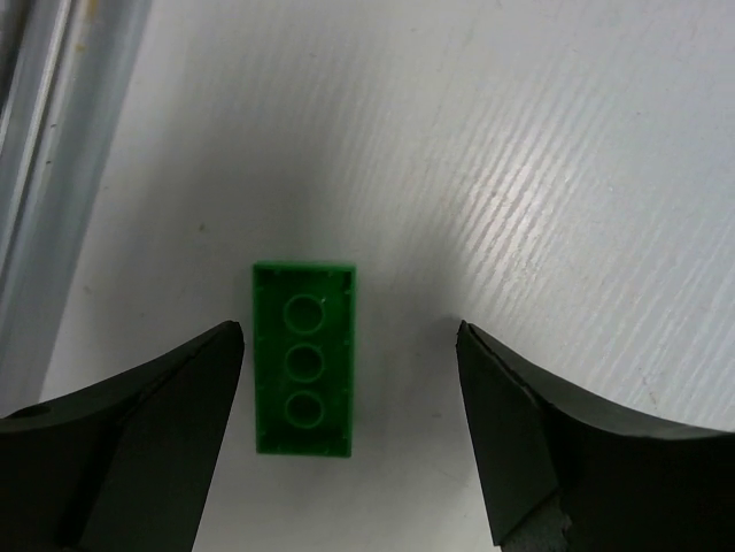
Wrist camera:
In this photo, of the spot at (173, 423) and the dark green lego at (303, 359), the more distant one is the dark green lego at (303, 359).
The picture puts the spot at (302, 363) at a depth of 14.4 cm.
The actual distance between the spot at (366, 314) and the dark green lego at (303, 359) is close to 2.5 cm.
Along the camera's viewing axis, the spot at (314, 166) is 14.1 cm out.
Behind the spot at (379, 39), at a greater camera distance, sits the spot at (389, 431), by 2.4 cm.
